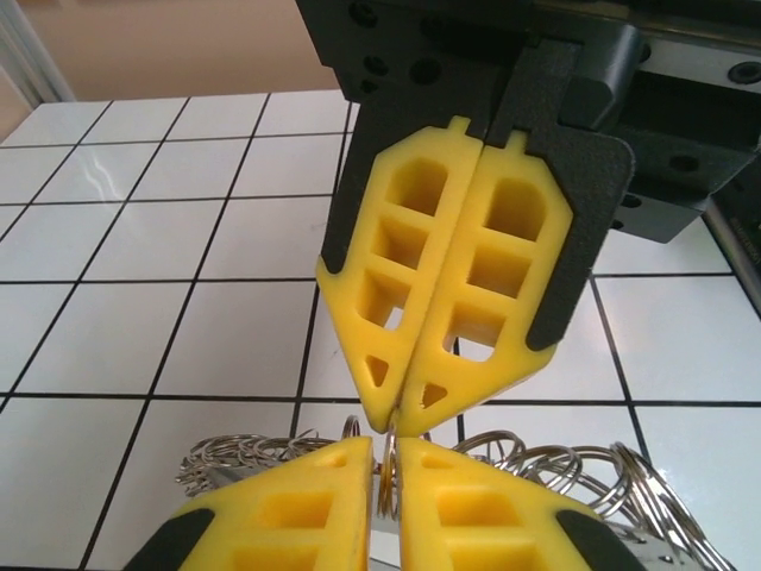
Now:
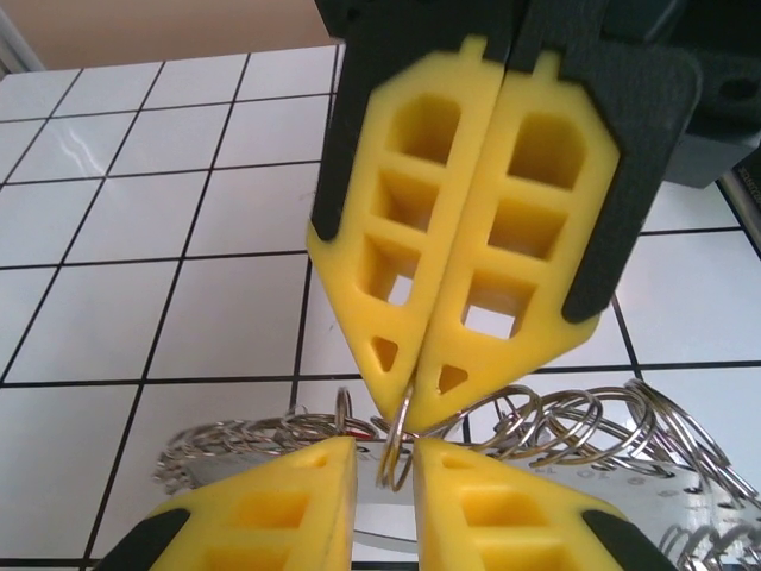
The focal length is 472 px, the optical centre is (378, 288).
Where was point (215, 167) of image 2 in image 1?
[232, 196]
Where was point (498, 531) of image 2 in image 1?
on the gripper
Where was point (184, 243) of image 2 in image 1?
[198, 266]
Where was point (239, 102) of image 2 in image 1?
[258, 137]
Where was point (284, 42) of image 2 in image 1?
[303, 84]
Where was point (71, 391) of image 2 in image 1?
[79, 404]
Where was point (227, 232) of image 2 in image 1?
[240, 258]
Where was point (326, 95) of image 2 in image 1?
[340, 134]
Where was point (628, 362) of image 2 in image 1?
[624, 398]
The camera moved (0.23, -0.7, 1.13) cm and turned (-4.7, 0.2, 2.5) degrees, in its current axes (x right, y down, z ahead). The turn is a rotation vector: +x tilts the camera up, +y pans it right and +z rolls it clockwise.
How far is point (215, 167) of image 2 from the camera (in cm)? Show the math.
Match in image 1: (232, 196)
Lens distortion: small
With the camera's turn undone = (232, 196) rotated by (4.7, -0.2, -2.5) degrees = (223, 162)
Parallax in x = 223 - 215 = 8 px, too small to triangulate
Depth: about 41.4 cm
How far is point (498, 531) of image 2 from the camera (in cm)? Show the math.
Match in image 1: it moves with the camera, so can't triangulate
Depth: about 6.0 cm
